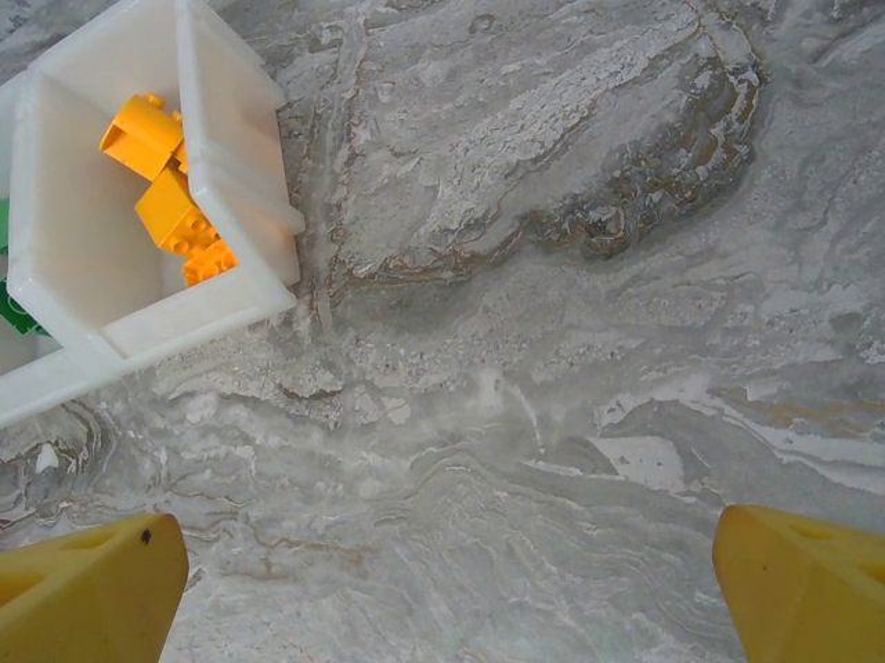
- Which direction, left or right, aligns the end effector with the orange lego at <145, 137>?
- Left.
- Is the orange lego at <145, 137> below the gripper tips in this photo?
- No.
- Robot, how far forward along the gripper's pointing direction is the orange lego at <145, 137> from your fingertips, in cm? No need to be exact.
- 25 centimetres.
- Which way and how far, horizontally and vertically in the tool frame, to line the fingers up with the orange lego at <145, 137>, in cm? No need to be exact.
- Left: 17 centimetres; up: 4 centimetres.
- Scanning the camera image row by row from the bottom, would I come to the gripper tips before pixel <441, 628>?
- No.
